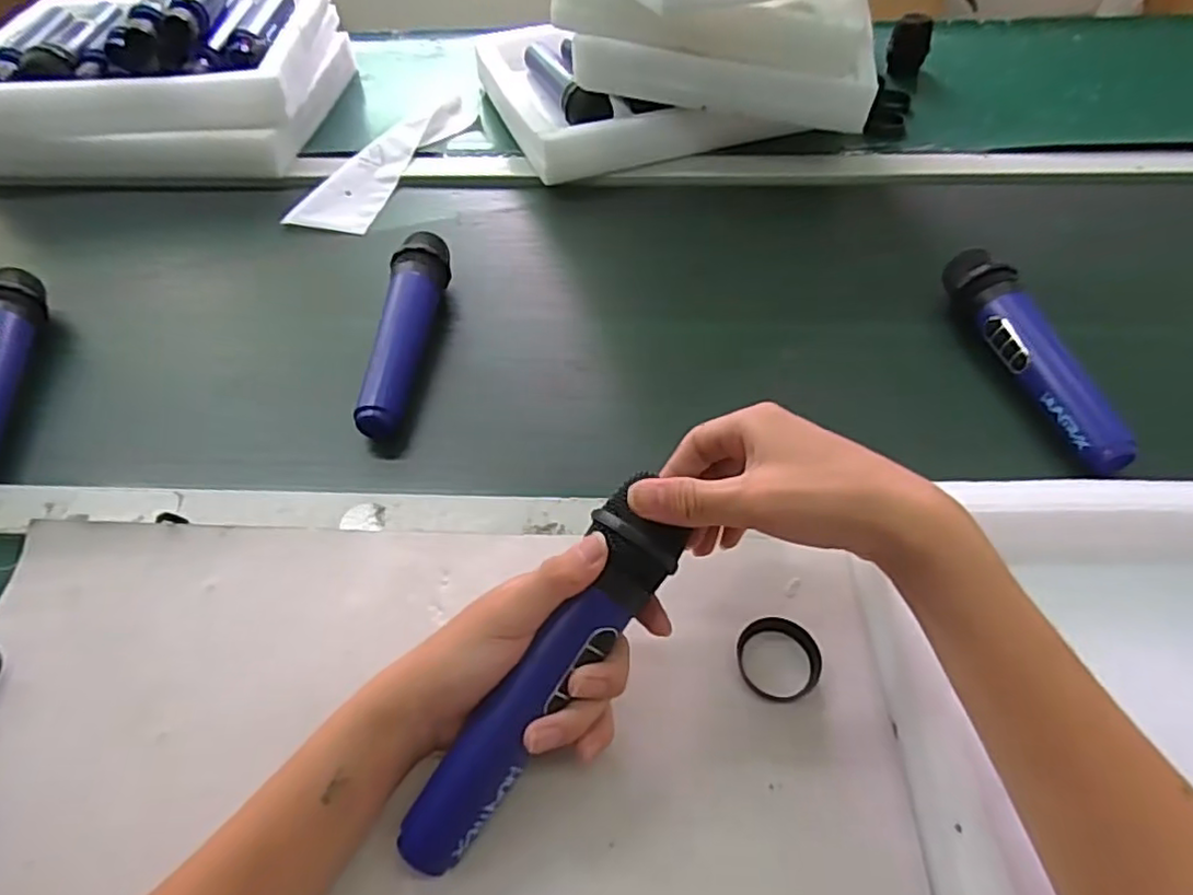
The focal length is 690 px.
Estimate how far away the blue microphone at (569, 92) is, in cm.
76.1
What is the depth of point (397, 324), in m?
0.515
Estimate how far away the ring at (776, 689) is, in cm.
36.9
